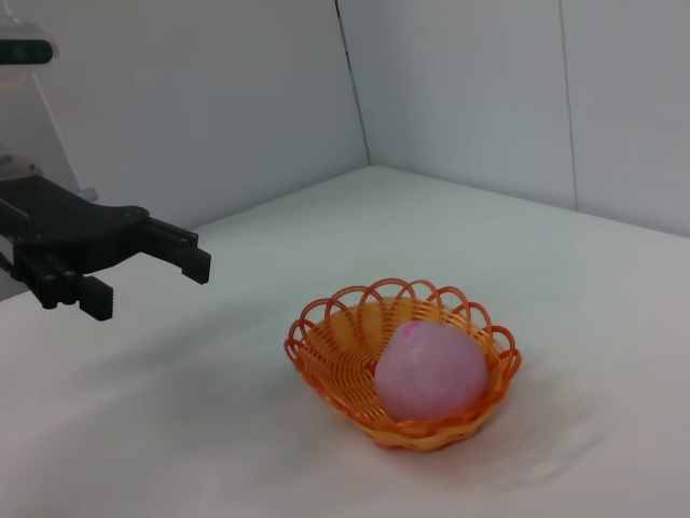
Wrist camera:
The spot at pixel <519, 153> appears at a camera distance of 28 inches.
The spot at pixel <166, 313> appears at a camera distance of 26 inches.
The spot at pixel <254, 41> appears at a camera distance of 34 inches.
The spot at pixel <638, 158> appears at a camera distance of 23 inches.
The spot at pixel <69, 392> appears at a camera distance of 22 inches.
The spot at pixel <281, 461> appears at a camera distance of 16 inches.
